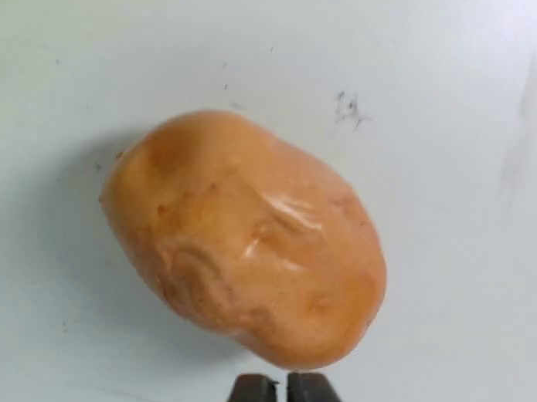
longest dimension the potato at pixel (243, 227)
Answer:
about 0.099 meters
